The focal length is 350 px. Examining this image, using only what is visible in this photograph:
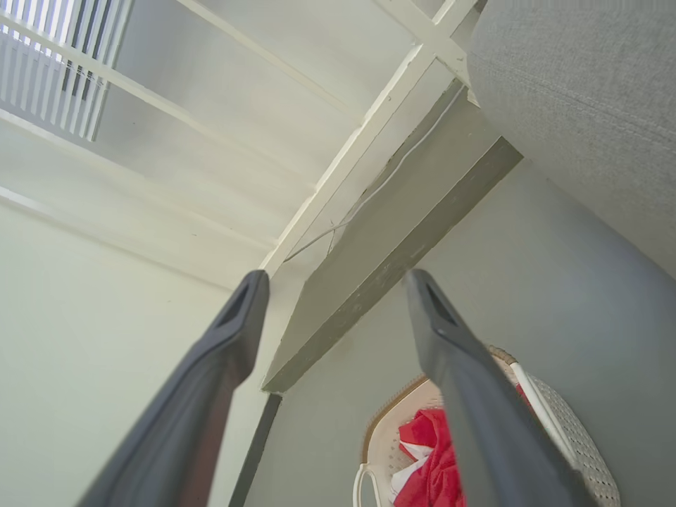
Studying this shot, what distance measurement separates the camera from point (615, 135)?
0.21 meters

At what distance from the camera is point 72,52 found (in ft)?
2.02

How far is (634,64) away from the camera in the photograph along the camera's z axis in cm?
19.4

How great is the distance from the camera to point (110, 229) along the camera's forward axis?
2.840 ft

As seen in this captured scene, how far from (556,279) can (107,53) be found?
926mm

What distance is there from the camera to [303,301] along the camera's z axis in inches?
43.06

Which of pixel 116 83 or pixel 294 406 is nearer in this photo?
pixel 116 83

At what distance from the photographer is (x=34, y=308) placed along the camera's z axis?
2.598 feet

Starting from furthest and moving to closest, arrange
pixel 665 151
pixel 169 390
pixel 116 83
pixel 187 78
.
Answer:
pixel 187 78 → pixel 116 83 → pixel 665 151 → pixel 169 390

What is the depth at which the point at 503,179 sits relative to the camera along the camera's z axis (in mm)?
689

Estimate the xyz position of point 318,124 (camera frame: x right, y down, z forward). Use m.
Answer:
(-0.053, -0.362, 0.966)

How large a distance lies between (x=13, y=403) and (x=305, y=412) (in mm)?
710

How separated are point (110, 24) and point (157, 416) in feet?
2.83

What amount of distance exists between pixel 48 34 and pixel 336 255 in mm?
825

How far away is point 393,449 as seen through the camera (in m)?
0.52

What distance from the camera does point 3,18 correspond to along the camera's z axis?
57.8 cm

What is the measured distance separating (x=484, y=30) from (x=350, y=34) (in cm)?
58.9

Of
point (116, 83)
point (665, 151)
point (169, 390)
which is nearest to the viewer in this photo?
point (169, 390)

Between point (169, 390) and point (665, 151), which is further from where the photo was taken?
point (665, 151)

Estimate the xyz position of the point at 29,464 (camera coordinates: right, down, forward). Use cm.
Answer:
(-74.8, 51.3, 77.4)

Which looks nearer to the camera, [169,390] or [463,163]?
[169,390]

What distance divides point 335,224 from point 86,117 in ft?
2.33

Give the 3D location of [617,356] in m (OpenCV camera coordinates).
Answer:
(0.330, 0.122, 0.411)
